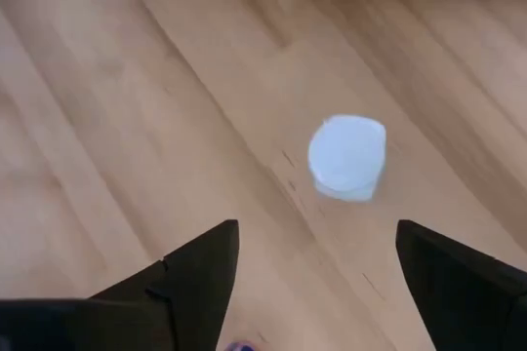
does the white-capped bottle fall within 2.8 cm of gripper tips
no
